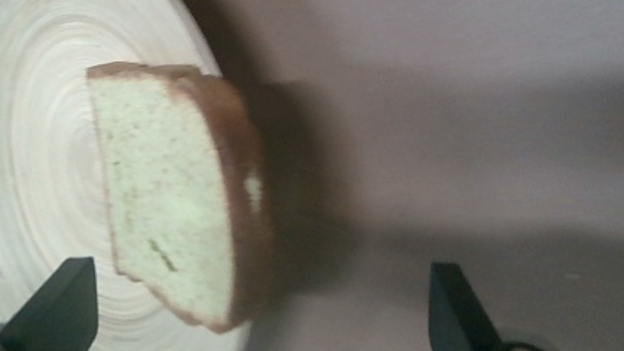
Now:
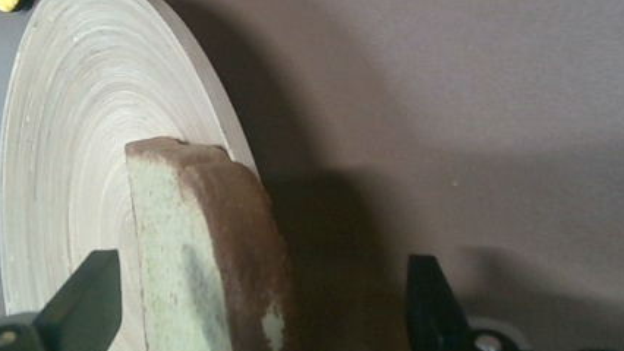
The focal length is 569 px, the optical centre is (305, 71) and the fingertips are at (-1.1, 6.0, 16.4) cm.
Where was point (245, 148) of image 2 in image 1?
[215, 65]
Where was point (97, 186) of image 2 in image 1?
[43, 109]
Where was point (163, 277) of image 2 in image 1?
[141, 170]
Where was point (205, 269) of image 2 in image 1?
[198, 152]
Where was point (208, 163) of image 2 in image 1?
[194, 75]
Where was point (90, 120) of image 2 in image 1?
[35, 49]
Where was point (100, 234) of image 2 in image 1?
[47, 152]
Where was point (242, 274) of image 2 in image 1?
[233, 151]
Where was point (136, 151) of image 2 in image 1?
[106, 72]
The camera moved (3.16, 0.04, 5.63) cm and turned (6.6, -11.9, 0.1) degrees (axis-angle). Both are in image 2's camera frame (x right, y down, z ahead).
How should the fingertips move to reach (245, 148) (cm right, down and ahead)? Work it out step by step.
Match in image 1: (215, 65)
Lens distortion: small
Corrected for the turn = (215, 65) rotated by (-6.6, 11.9, -0.1) degrees = (334, 131)
Shift in x = 334 - 245 = 89 px
Pixels from centre = 334 - 305 = 29 px
Depth = (focal length · move right - pixels from centre · move ahead) / shift = (569 · 3.16 - 29 · 5.63) / 89 = (1798.04 - 163.27) / 89 = 1634.77 / 89 = 18.4 cm
Right of the camera = (x - centre x) · depth / focal length = (245 - 305) · 18.4 / 569 = -1.9 cm
Down from the camera = (y - centre y) · depth / focal length = (148 - 71) · 18.4 / 569 = 2.5 cm
Offset = (right, down, depth) - fingertips = (-1.9, 2.5, 18.4) - (-1.1, 6.0, 16.4) = (-0.8, -3.5, 2.0) cm
If I closed now, would that point be between the fingertips? no
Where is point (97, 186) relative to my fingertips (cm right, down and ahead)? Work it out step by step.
Match in image 1: (43, 109)
Lens distortion: small
Corrected for the turn = (43, 109) rotated by (-6.6, 11.9, -0.1) degrees = (173, 171)
Shift in x = 173 - 97 = 76 px
Pixels from centre = 173 - 305 = -132 px
Depth = (focal length · move right - pixels from centre · move ahead) / shift = (569 · 3.16 - (-132) · 5.63) / 76 = (1798.04 - (-743.16)) / 76 = 2541.2 / 76 = 33.4 cm
Right of the camera = (x - centre x) · depth / focal length = (97 - 305) · 33.4 / 569 = -12.2 cm
Down from the camera = (y - centre y) · depth / focal length = (186 - 71) · 33.4 / 569 = 6.8 cm
Offset = (right, down, depth) - fingertips = (-12.2, 6.8, 33.4) - (-1.1, 6.0, 16.4) = (-11.1, 0.8, 17.0) cm
If I closed now, would that point be between the fingertips? no
